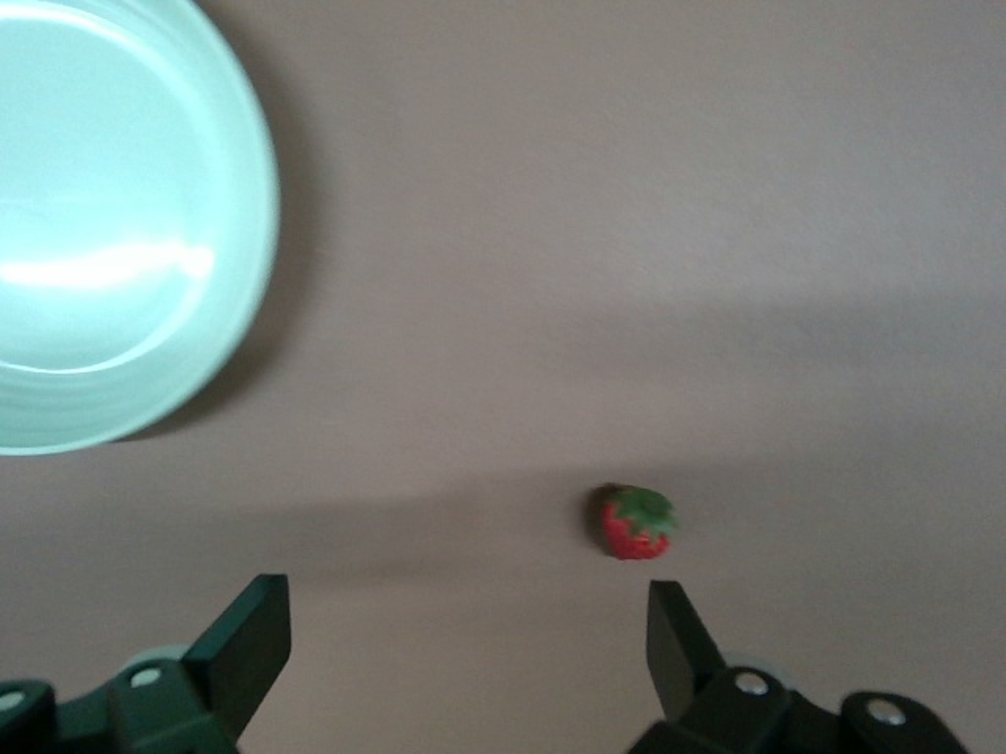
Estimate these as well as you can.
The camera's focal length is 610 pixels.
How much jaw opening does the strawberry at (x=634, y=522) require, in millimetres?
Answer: 32 millimetres
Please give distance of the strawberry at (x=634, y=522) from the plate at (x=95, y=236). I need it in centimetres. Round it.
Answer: 25 centimetres
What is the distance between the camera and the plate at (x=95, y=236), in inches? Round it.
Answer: 10 inches
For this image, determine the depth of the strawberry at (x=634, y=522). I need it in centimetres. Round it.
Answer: 26 centimetres
